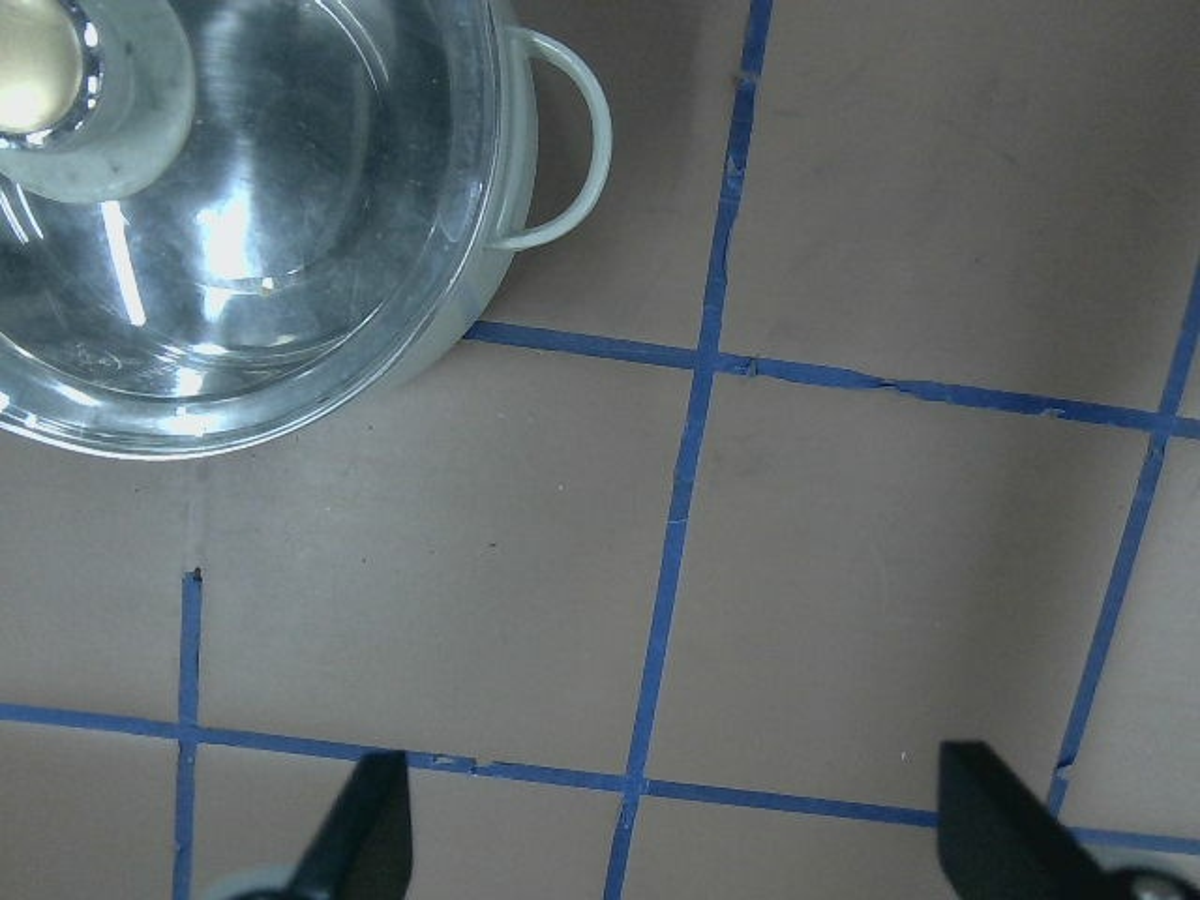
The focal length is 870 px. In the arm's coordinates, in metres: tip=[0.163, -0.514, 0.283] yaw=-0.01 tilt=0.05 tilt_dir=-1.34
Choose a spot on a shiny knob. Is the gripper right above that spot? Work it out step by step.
Shiny knob: at (40, 42)
Going straight down, the gripper lands at: (621, 473)
Offset right in the image ≈ -0.149 m
Offset up in the image ≈ 0.153 m
Image right, in the arm's axes = (cos(yaw), sin(yaw)) = (cos(-0.01), sin(-0.01)) = (1.000, -0.010)
Image up, in the arm's axes = (-sin(yaw), cos(yaw)) = (0.010, 1.000)
Move = offset right · image right + offset up · image up = -0.149 · (1.000, -0.010) + 0.153 · (0.010, 1.000) = (-0.147, 0.154) m
Goal = tip + move = (0.163, -0.514) + (-0.147, 0.154) = (0.016, -0.360) m
Distance to move = √((-0.147)² + 0.154²) = 0.213 m
Lined up (within 0.02 m)? 0.213 ≥ 0.02, so no
